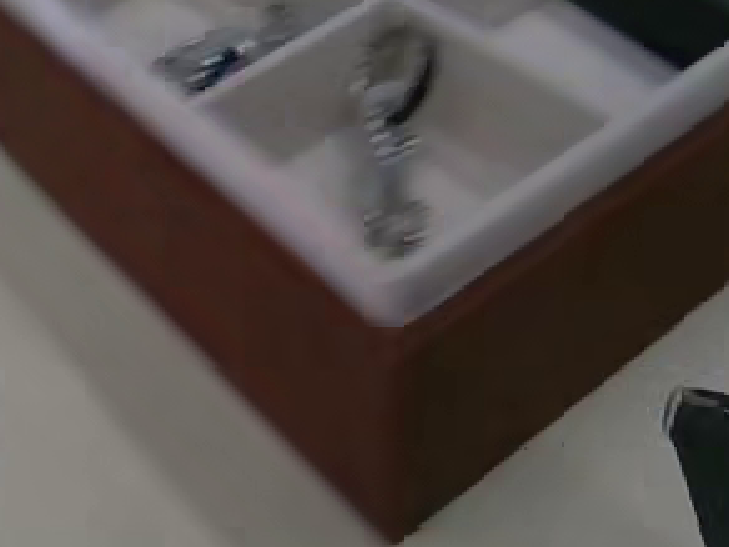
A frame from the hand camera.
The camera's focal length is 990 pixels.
Which one's further back, pixel (712, 186) or pixel (710, 283)?
Pixel (710, 283) is the farther one.
From where this photo was taken, how far away is pixel (303, 166), in cm?
About 20.9 cm from the camera.
Could you estimate how far pixel (403, 73) is from the camera, in cm?
It's about 21.2 cm away.
